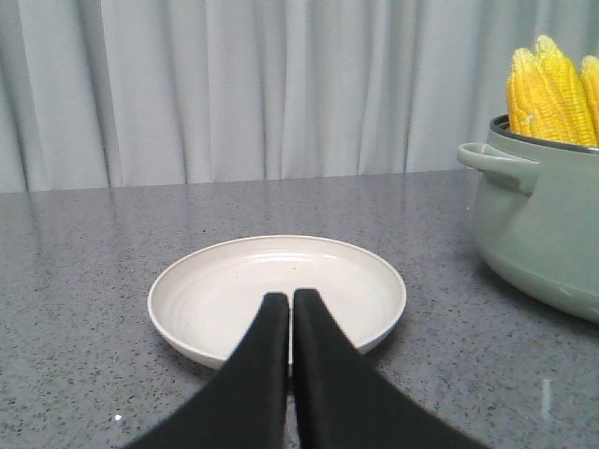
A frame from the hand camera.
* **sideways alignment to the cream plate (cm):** left by 6.7
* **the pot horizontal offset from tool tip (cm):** right by 18.5
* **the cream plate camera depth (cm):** 38.7
